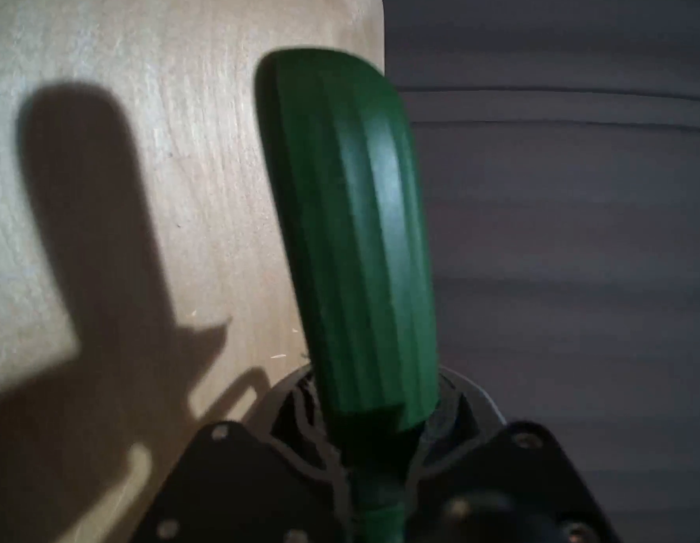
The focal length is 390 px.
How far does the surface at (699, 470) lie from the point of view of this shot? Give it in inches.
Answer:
Approximately 39.9 inches
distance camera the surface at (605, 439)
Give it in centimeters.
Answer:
Approximately 106.9 centimeters
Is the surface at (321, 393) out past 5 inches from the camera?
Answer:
Nope
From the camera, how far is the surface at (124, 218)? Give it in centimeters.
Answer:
Approximately 9.5 centimeters
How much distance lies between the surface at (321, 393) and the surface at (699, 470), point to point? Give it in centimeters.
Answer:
Approximately 163.7 centimeters
